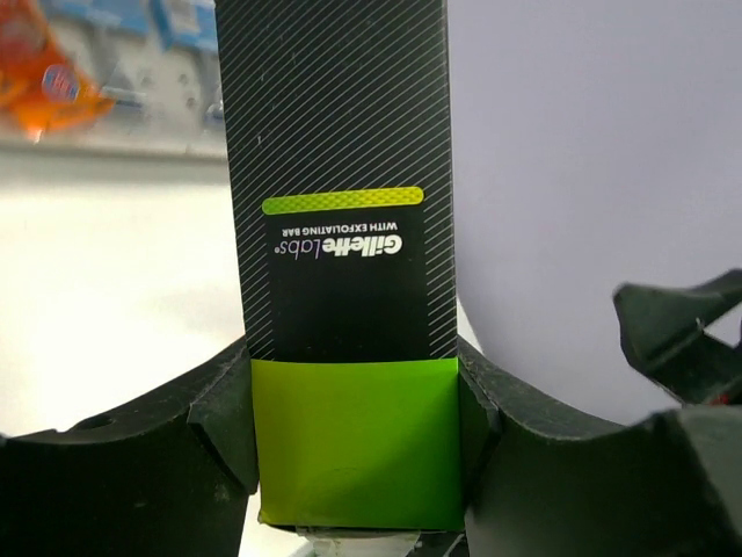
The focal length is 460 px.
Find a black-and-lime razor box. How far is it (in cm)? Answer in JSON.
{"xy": [336, 84], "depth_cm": 10.7}
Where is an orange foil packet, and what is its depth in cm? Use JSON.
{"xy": [60, 98], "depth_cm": 36.4}
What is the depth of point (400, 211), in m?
0.11
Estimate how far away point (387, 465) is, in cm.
11.2
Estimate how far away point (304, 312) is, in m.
0.11
